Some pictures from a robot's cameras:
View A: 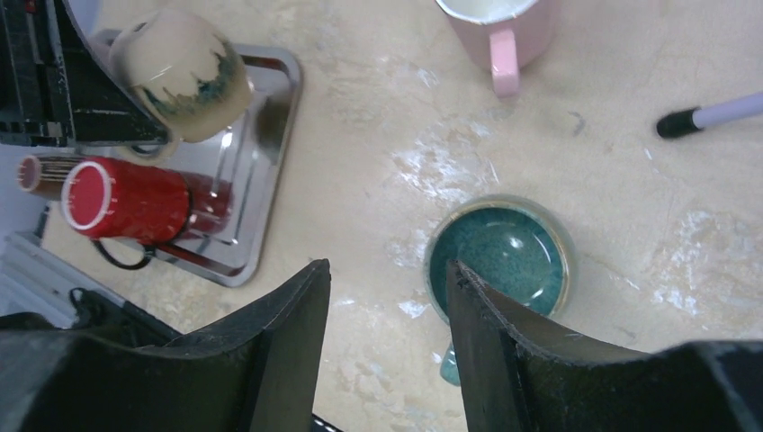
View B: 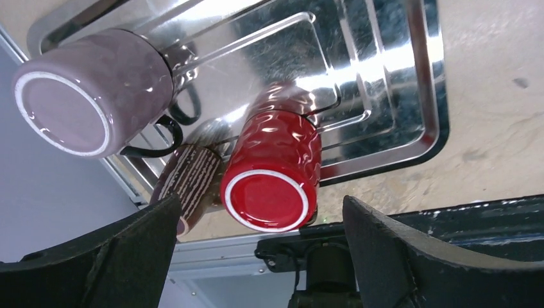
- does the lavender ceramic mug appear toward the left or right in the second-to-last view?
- right
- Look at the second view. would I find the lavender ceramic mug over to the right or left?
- left
